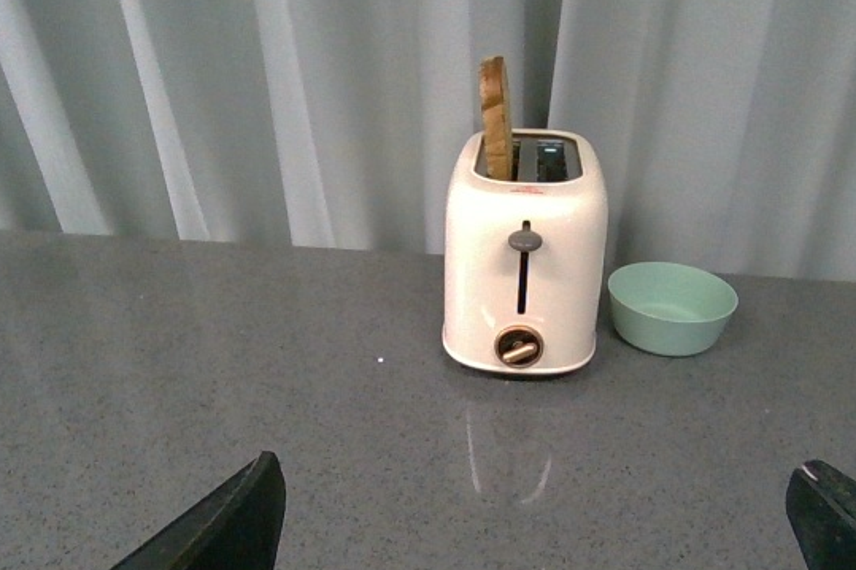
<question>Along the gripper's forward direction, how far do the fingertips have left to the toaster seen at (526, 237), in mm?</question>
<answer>352 mm</answer>
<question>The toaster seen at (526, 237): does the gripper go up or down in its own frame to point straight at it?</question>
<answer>down</answer>
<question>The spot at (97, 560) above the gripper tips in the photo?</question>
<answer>no</answer>
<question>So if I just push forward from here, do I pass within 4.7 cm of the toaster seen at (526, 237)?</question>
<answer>no</answer>
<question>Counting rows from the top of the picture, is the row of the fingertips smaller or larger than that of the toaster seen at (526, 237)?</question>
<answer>larger</answer>
